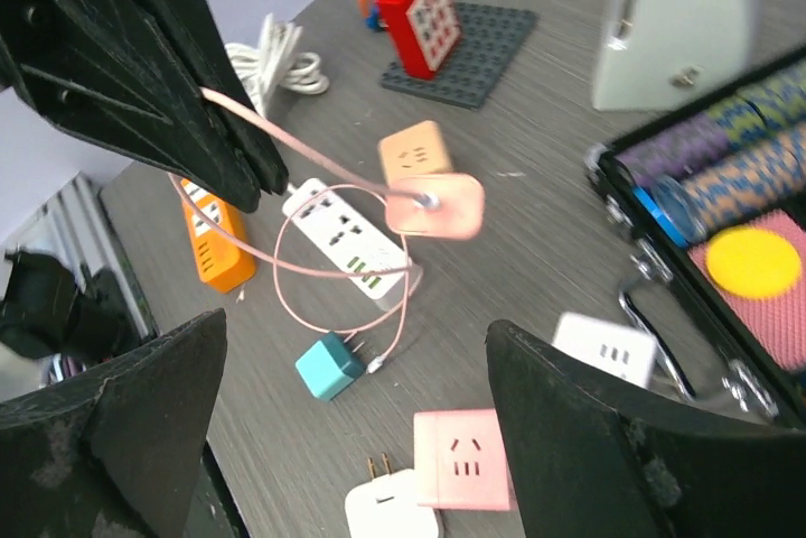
the pink plug fingertip range: 20 cm.
the white plastic power strip at x=353, y=243 fingertip range: 29 cm.
the case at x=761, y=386 fingertip range: 27 cm.
